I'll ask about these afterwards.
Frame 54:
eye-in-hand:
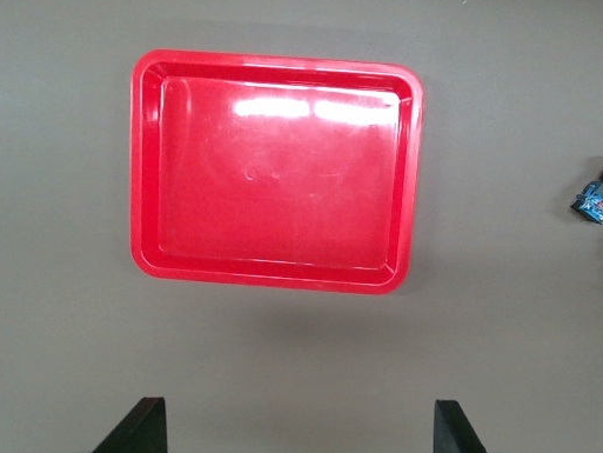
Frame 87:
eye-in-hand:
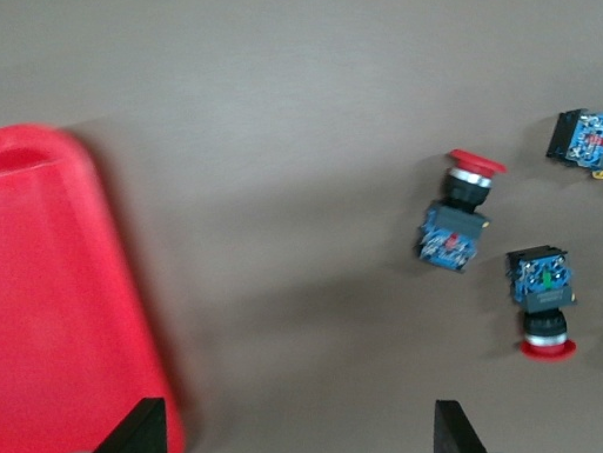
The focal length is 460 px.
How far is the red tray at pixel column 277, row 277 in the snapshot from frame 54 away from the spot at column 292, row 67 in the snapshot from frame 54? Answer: Around 24 centimetres, point to point.
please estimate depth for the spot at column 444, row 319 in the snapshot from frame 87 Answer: Somewhere near 34 centimetres.
